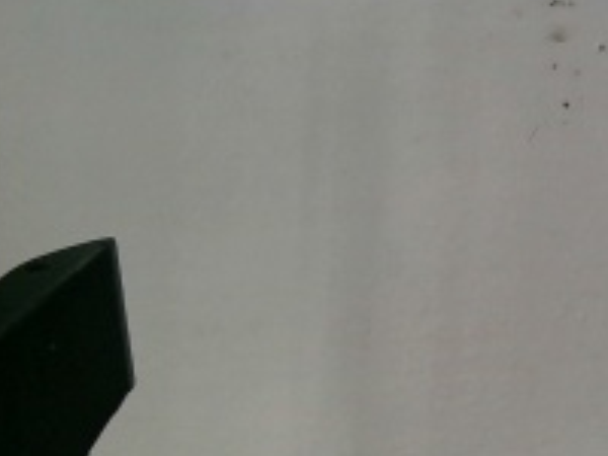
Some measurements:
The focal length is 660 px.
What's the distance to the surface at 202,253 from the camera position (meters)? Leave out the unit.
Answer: 0.221
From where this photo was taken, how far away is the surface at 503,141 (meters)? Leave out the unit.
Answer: 0.210
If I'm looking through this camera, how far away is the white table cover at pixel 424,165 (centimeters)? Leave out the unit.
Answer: 21.3
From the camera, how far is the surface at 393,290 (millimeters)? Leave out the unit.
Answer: 218
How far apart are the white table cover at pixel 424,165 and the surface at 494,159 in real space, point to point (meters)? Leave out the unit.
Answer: 0.023
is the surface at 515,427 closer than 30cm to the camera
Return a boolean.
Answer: true
